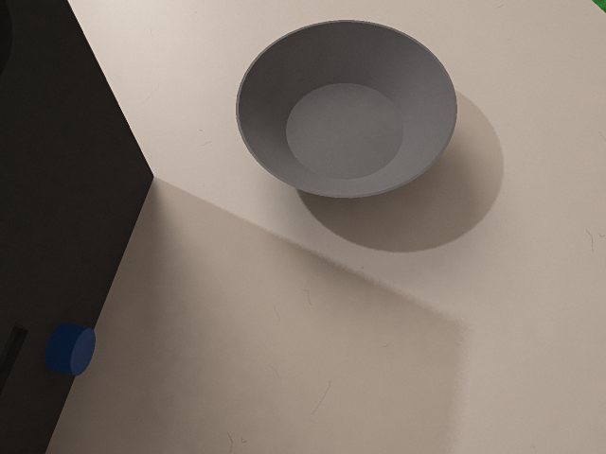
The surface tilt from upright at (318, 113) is 90 degrees.
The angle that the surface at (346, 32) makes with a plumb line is 40 degrees.
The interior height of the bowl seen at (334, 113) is 0.7 inches.
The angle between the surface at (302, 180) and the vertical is 44 degrees.
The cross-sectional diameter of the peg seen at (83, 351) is 0.6 inches.
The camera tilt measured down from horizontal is 63 degrees.
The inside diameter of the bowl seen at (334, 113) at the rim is 3.4 inches.
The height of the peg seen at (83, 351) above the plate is 0.4 inches.
